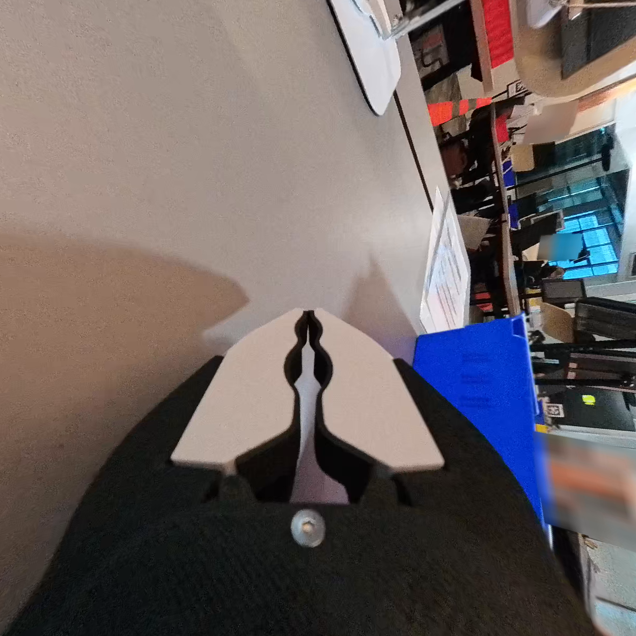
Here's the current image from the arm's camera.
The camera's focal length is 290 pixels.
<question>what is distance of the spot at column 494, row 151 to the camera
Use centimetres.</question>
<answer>Around 350.8 cm.</answer>
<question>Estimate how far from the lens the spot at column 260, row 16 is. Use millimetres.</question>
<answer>Around 176 mm.</answer>
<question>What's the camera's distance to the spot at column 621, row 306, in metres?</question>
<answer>Around 0.758 m.</answer>
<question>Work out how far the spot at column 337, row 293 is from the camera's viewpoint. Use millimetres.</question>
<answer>Around 212 mm.</answer>
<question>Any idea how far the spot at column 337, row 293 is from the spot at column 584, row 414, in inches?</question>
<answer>Around 250.9 in.</answer>
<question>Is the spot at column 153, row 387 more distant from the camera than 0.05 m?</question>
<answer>Yes.</answer>
